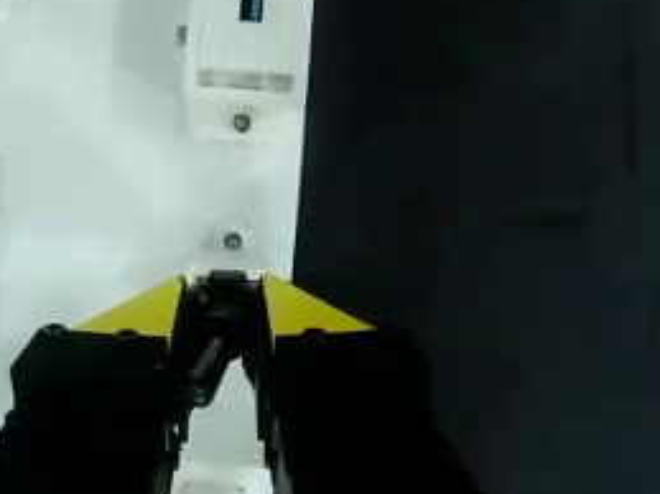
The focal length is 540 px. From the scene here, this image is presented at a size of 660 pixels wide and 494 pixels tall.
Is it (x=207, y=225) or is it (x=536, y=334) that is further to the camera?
(x=536, y=334)

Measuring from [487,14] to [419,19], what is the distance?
2.3cm

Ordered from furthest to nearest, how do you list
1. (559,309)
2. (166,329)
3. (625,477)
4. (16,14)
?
(625,477) → (559,309) → (16,14) → (166,329)

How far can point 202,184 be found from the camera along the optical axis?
0.138 m

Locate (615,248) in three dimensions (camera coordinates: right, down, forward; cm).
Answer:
(10.2, 0.7, 17.6)

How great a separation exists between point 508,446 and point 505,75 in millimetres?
132

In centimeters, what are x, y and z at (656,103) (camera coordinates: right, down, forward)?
(12.2, -4.3, 16.9)

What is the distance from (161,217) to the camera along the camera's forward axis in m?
0.138

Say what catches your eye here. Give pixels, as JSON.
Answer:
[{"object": "Ethernet cable", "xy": [207, 339]}]

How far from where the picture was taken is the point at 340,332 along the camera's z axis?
9.5cm

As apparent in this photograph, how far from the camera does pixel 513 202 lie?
6.43 inches

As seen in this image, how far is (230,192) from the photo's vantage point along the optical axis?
14.0 centimetres

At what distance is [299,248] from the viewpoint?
154 millimetres

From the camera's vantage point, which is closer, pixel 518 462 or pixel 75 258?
pixel 75 258

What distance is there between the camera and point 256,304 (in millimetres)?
112

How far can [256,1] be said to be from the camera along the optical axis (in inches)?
4.40

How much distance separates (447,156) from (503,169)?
0.064 ft
